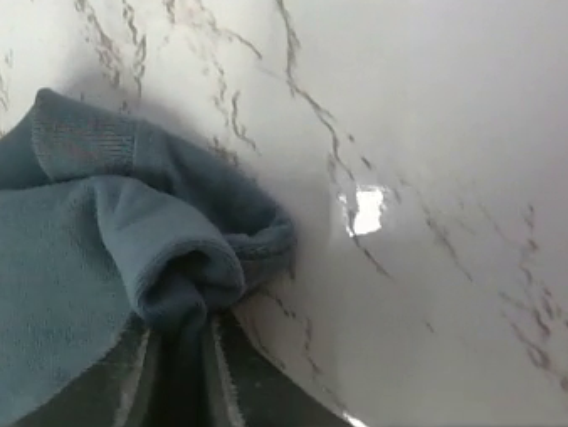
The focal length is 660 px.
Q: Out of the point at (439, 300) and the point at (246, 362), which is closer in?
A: point at (246, 362)
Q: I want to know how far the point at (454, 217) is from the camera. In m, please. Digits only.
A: 0.124
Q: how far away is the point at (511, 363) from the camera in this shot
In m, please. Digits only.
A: 0.123
